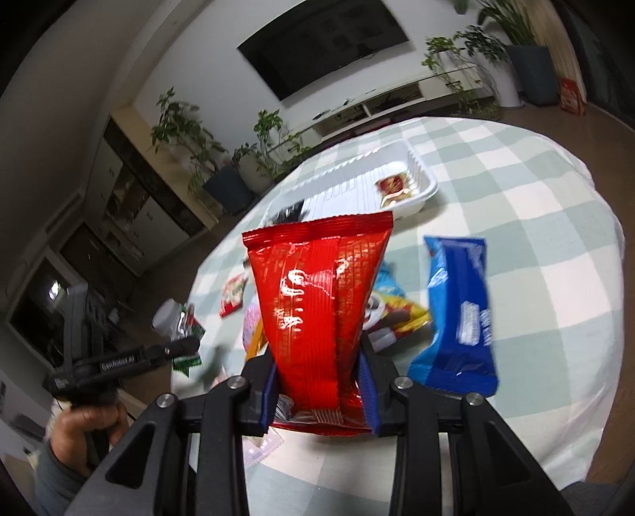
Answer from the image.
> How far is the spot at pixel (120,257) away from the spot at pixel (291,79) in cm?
The spot at pixel (120,257) and the spot at pixel (291,79) are 480 centimetres apart.
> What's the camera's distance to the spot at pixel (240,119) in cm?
The range from the camera to the spot at pixel (240,119) is 205 centimetres.
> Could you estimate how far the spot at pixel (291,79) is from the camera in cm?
The distance between the lens and the spot at pixel (291,79) is 167 centimetres.
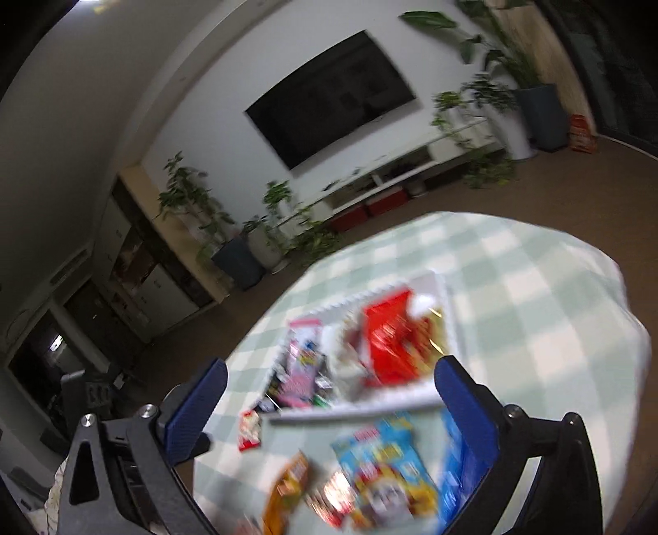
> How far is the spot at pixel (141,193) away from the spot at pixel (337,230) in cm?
The spot at pixel (141,193) and the spot at pixel (337,230) are 253 centimetres apart.
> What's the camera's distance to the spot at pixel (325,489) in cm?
The range from the camera to the spot at pixel (325,489) is 19 centimetres.
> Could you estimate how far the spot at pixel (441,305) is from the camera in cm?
The distance between the lens and the spot at pixel (441,305) is 27 centimetres.
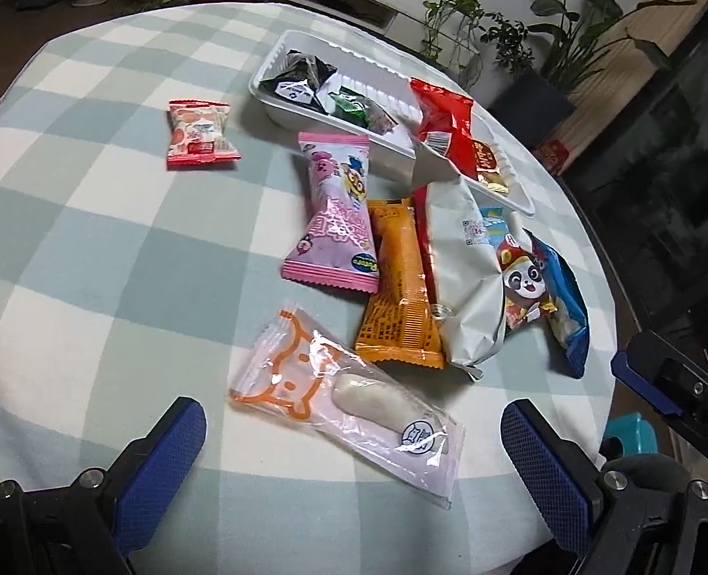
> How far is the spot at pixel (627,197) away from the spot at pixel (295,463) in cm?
The spot at pixel (627,197) and the spot at pixel (295,463) are 301 centimetres apart.
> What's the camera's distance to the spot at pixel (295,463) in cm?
The range from the camera to the spot at pixel (295,463) is 13 centimetres.
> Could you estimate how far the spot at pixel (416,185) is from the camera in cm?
The distance between the lens and the spot at pixel (416,185) is 23 centimetres.
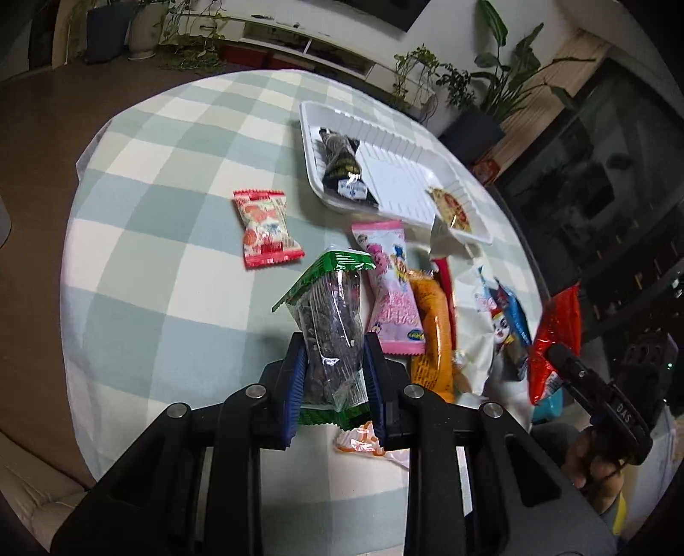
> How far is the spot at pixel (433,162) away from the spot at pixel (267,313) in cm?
The spot at pixel (433,162) and the spot at pixel (267,313) are 38 centimetres apart.
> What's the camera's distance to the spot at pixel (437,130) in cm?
The range from the camera to the spot at pixel (437,130) is 191 centimetres.
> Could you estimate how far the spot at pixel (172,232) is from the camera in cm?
The distance between the lens and the spot at pixel (172,232) is 16 centimetres.
